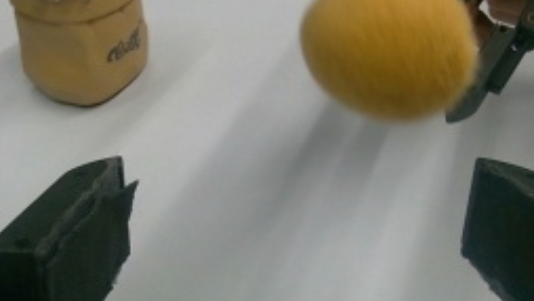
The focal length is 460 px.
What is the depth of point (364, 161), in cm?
28.3
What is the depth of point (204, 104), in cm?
30.8
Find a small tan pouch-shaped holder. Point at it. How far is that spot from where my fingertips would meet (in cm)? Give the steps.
Where the fingertips would meet: at (295, 185), depth: about 11.4 cm
Small tan pouch-shaped holder: at (80, 36), depth: about 26.2 cm
Forward = object depth - fingertip depth = 26.2 - 11.4 = 14.8 cm
Right of the fingertips: about -11.1 cm
Down from the fingertips: about -7.6 cm
Total distance = sqrt(forward^2 + right^2 + down^2) = sqrt(14.8^2 + (-11.1)^2 + (-7.6)^2) = 20.0 cm
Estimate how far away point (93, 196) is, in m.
0.082
